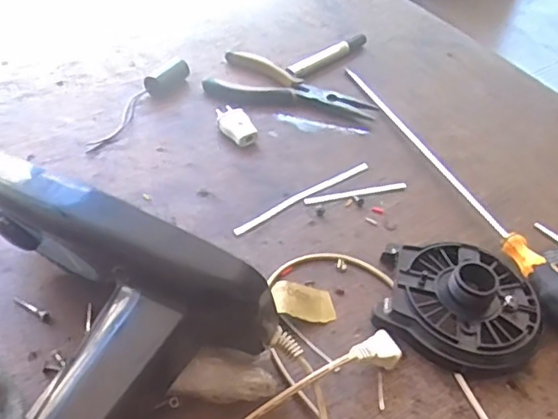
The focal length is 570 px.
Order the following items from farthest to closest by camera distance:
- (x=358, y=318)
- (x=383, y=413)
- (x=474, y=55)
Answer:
(x=474, y=55)
(x=358, y=318)
(x=383, y=413)

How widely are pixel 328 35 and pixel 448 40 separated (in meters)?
0.16

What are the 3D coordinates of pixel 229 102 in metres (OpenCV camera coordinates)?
(-0.054, -0.116, 0.625)

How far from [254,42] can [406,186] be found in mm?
289

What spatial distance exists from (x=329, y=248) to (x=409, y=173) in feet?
0.45

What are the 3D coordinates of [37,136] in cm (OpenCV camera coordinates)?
(-23.8, -7.2, 56.5)

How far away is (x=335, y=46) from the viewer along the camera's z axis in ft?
2.33

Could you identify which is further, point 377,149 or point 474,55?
point 474,55

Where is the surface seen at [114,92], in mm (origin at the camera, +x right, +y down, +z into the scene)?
(-178, -126, 623)

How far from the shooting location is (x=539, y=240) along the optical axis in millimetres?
529

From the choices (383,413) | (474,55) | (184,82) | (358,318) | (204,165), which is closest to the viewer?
(383,413)

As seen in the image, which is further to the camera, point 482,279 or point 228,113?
point 228,113

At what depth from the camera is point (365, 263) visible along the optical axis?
487mm

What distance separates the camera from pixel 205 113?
61.7 cm

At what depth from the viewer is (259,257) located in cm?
48.8

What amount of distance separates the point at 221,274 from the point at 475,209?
0.991 feet

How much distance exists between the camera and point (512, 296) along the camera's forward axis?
0.45 meters

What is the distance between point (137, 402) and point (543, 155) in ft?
1.66

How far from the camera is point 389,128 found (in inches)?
24.60

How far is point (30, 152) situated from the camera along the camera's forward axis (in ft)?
1.80

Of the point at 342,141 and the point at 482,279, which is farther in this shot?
the point at 342,141

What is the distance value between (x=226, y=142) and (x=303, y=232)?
13.9 centimetres

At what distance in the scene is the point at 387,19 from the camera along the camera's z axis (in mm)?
803
